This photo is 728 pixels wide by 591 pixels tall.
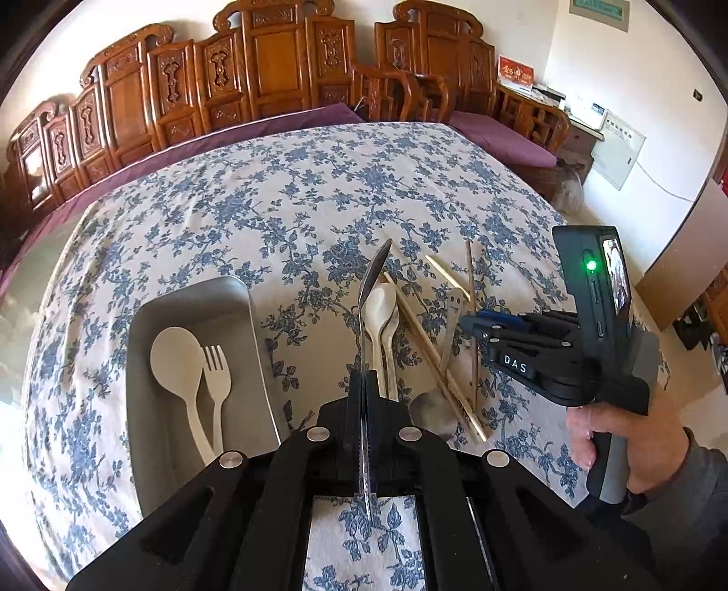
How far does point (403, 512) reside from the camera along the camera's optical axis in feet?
0.556

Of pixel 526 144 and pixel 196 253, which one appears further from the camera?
pixel 526 144

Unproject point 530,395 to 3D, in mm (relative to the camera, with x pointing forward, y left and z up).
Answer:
(226, -161, -83)

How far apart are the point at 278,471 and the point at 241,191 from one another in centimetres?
44.3

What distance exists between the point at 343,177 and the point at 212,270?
9.99 inches

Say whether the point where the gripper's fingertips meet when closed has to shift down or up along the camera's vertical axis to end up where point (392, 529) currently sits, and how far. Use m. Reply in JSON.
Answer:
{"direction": "down", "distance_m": 0.131}

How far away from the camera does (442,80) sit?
62.6cm

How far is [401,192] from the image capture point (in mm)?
394

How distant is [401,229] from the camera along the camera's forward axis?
13.67 inches

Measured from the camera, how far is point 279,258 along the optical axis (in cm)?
30.8

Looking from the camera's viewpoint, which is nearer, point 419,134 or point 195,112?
point 419,134

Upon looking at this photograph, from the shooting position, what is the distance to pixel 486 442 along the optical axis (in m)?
0.202

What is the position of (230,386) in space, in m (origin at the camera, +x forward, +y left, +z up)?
(0.214, 0.114, -0.066)

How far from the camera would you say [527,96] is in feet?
3.168

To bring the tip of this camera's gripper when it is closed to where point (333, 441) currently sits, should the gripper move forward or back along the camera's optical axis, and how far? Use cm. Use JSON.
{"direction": "back", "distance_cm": 5.3}

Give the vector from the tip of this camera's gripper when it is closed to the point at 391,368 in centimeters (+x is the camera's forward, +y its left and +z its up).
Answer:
(10.1, -2.4, -1.5)

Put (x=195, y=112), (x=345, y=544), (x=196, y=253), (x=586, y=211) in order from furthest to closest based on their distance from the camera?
(x=586, y=211) > (x=195, y=112) > (x=196, y=253) > (x=345, y=544)

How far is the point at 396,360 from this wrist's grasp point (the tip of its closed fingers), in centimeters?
11.8

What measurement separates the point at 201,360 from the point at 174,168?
52.8 centimetres

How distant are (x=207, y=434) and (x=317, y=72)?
1.336 m

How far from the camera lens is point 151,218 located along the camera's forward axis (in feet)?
1.178

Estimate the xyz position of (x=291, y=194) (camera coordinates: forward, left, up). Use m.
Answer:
(0.387, 0.109, 0.173)

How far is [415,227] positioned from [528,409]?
25.7cm

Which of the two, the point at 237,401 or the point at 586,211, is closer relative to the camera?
the point at 237,401

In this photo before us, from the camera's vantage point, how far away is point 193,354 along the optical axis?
0.212 metres

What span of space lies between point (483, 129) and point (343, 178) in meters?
0.923

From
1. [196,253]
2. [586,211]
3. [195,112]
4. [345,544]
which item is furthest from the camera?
[586,211]
